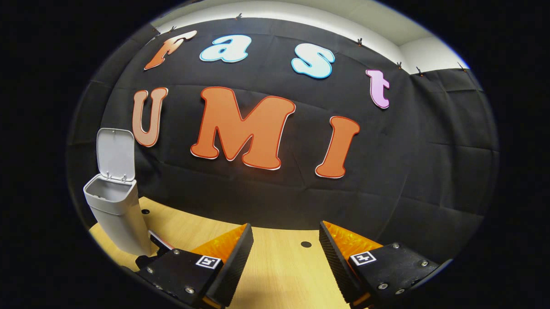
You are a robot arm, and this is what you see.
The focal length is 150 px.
Query: Relative to the camera, is the spot at pixel 334,210 nearer than the spot at pixel 303,126? Return a boolean.
Result: false
Query: What distance separates the spot at pixel 212,193 from the camera?
Result: around 0.567 m
Query: The spot at pixel 196,224 vs the spot at pixel 172,94: is the first one nearer the camera? Return a boolean.
Result: false
Query: How long would a straight line from the spot at pixel 196,224 to the spot at pixel 334,210 be?
Result: around 0.694 m
Query: How far is the spot at pixel 179,239 away from the spot at pixel 172,94?
Result: around 0.684 m
